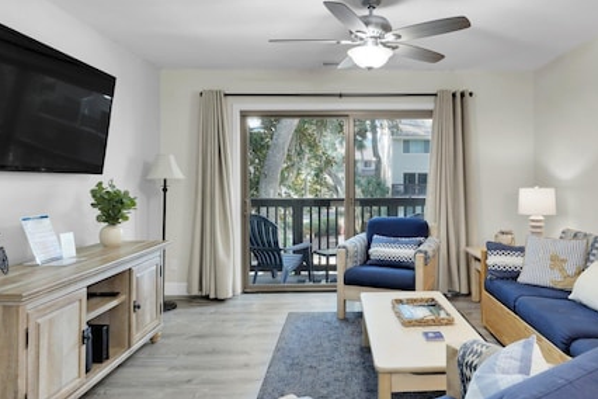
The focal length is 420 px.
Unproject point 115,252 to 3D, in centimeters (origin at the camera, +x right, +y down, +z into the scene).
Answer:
(-124, 36, 310)

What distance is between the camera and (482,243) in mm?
4458

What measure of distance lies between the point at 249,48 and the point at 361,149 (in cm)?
164

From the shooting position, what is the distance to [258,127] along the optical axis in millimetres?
4828

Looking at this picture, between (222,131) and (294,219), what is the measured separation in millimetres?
1248

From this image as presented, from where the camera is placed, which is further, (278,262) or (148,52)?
(278,262)

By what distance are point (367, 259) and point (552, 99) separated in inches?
97.3

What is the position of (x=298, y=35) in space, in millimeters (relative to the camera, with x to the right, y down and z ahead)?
(6, -1371, 3526)

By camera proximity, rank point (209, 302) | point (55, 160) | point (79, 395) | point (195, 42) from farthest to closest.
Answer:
point (209, 302) > point (195, 42) > point (55, 160) > point (79, 395)

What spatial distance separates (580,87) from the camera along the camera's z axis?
347 centimetres

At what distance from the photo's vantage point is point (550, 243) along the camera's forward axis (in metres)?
3.09

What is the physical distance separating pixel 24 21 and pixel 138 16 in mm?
705

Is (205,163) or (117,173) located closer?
(117,173)

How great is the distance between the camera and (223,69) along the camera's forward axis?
465 centimetres

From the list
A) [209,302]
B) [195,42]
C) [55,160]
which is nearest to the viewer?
[55,160]

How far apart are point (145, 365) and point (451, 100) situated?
3.68 metres

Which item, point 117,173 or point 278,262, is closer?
point 117,173

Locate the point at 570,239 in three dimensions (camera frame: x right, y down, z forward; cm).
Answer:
(214, 32, 315)

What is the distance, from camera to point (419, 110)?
15.0 feet

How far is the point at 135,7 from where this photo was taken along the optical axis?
10.1ft

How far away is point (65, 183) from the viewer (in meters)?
3.26

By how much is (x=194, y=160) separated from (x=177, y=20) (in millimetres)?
1736

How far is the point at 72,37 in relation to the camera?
327 centimetres
